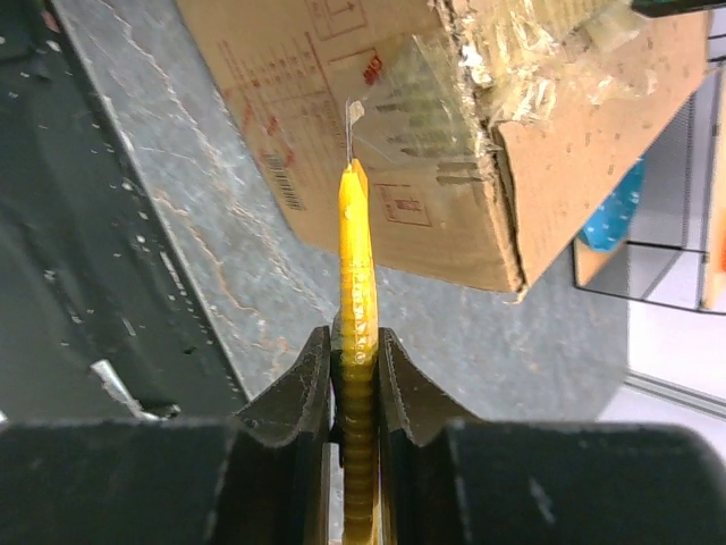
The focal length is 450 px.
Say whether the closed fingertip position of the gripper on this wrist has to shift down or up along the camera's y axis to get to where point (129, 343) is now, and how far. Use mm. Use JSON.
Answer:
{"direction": "down", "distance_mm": 22}

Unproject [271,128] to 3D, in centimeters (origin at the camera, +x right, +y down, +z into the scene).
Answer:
(-5.2, -8.5, 25.9)

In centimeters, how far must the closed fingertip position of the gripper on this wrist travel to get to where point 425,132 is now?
8.8

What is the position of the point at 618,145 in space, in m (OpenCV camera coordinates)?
(0.142, -0.070, 0.242)

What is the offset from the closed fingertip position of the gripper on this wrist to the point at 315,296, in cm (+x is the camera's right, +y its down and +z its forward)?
(-3.4, -0.2, 21.1)

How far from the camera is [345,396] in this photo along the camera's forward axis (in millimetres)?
109

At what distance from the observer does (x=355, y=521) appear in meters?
0.105

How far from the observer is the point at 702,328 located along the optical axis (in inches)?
31.24

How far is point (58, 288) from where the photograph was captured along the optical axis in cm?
24.3

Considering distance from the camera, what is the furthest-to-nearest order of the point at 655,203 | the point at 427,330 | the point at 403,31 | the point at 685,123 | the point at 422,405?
the point at 655,203, the point at 685,123, the point at 427,330, the point at 403,31, the point at 422,405

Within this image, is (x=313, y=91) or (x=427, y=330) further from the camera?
(x=427, y=330)

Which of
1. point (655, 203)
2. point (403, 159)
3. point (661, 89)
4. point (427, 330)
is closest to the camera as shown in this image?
point (403, 159)

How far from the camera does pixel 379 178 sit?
0.214 m

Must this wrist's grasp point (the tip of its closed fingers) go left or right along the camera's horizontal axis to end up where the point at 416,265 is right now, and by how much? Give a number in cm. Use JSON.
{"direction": "right", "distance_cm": 3.0}

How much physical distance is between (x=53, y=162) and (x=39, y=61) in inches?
1.94

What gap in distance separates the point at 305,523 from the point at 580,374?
0.788m

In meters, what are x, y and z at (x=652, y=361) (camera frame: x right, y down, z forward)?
(0.597, 0.180, 0.898)

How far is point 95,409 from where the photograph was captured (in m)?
0.265

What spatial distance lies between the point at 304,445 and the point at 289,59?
195 millimetres

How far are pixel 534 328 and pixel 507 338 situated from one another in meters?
0.068

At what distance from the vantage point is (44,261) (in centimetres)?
23.6

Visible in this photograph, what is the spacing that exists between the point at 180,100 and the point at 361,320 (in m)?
0.224

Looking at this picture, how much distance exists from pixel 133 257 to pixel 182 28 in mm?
139

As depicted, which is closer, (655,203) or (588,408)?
(655,203)

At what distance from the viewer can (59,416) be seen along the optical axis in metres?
0.253

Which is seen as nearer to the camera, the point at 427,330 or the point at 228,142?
the point at 228,142

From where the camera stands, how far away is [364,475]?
4.18 inches
